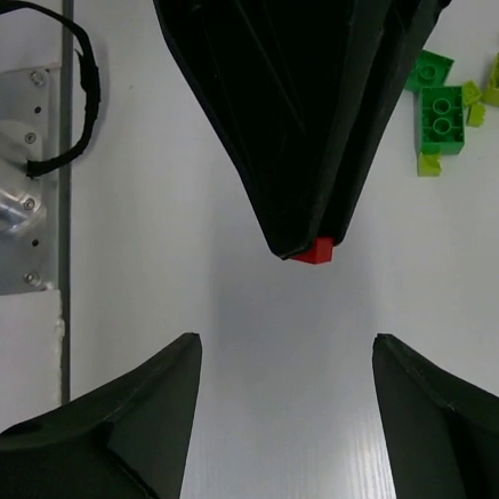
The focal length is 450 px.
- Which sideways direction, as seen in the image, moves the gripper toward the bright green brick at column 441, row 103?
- right
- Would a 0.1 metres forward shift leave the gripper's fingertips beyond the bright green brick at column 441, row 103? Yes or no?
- no
